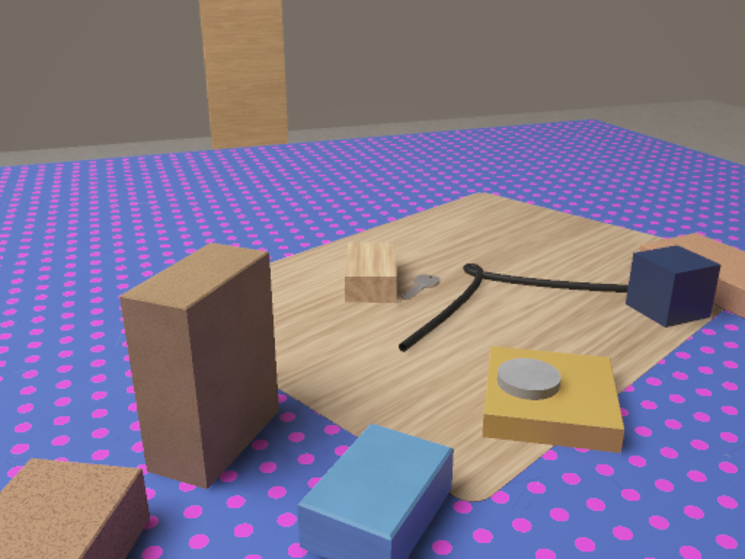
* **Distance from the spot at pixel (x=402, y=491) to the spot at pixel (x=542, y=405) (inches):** 4.5
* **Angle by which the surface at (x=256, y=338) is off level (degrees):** 90
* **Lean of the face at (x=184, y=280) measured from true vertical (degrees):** 90
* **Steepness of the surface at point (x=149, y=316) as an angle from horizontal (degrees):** 90
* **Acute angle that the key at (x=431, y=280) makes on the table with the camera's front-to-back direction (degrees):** 31
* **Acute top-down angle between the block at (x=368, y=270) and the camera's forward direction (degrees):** 0
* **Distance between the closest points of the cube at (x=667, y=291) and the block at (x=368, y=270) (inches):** 6.7
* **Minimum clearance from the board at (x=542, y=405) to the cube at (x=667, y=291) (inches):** 3.6
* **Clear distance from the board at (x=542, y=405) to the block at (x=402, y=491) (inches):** 1.9
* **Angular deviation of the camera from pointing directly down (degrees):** 66
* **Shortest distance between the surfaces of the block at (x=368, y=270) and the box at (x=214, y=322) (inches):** 5.7
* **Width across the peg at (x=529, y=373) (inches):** 1.4
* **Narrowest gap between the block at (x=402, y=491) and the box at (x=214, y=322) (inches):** 2.4
